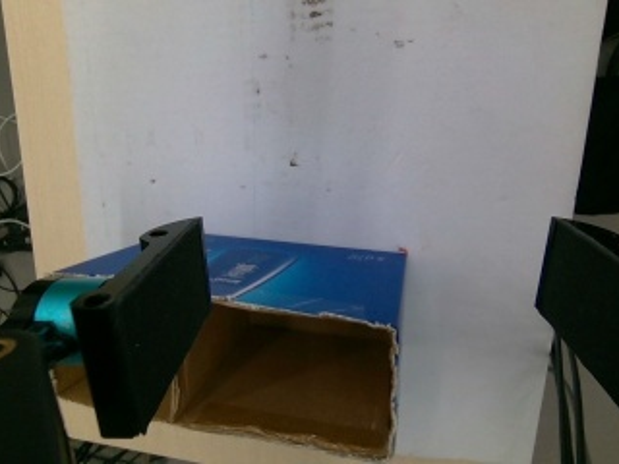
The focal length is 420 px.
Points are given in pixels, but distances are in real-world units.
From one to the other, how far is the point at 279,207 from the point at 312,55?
0.484ft

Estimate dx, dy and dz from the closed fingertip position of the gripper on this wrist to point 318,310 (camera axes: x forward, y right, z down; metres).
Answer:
(0.149, -0.011, 0.041)

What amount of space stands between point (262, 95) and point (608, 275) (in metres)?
0.37

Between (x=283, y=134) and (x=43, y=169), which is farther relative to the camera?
(x=43, y=169)

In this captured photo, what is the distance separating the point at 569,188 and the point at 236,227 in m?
0.32

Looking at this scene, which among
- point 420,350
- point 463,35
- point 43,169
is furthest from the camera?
point 43,169

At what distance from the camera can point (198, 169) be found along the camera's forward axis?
1.441ft

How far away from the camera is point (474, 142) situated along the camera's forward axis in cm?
36.6

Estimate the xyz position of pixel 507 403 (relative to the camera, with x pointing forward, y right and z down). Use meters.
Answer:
(0.407, 0.199, 0.172)

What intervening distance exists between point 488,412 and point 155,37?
0.50m

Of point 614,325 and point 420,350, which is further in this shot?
point 420,350

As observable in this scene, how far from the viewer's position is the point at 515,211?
1.210ft

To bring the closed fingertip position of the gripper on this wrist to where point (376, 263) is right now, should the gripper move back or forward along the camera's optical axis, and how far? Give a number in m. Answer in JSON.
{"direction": "forward", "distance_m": 0.253}

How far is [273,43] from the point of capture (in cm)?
39.3

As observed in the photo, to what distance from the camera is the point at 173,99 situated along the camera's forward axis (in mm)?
430

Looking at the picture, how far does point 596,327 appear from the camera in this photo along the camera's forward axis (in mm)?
82

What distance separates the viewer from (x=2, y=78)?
1.27m

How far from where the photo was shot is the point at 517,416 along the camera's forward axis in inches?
16.04

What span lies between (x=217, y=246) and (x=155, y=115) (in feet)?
0.51

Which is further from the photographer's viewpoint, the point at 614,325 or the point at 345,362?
the point at 345,362

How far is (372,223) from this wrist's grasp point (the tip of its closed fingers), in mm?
295

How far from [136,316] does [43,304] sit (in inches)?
0.72

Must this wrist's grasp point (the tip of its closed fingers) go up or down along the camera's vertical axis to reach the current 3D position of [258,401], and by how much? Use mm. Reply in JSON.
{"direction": "down", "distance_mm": 124}

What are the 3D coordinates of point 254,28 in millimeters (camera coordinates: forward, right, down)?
(395, -51, -191)

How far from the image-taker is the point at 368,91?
1.247ft

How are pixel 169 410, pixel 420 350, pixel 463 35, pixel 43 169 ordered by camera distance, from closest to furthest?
pixel 169 410, pixel 463 35, pixel 420 350, pixel 43 169

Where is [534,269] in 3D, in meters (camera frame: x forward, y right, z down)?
(0.375, 0.209, 0.035)
